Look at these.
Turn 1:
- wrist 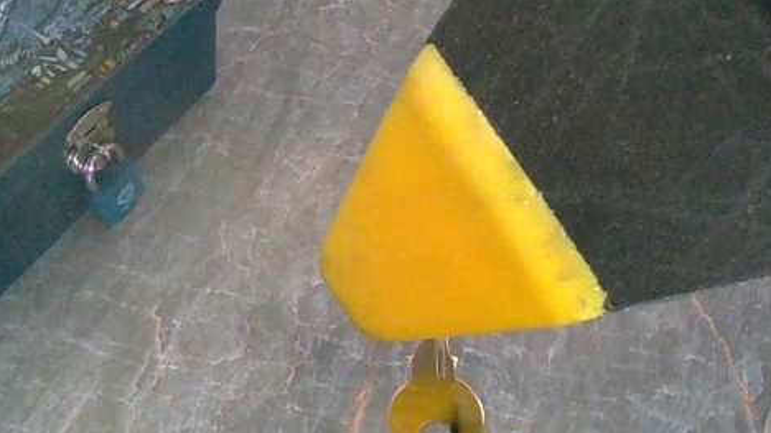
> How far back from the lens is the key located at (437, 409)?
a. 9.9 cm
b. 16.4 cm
a.
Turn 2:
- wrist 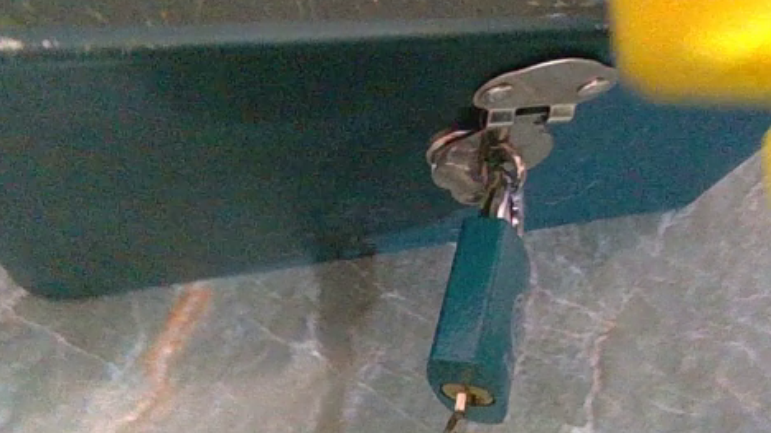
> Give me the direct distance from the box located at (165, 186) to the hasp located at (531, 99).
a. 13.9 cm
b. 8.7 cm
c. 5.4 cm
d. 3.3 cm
c.
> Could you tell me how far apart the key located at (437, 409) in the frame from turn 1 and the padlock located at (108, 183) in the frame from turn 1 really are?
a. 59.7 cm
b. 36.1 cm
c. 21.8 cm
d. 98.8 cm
c.
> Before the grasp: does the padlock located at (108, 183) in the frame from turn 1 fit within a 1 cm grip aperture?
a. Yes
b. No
b.
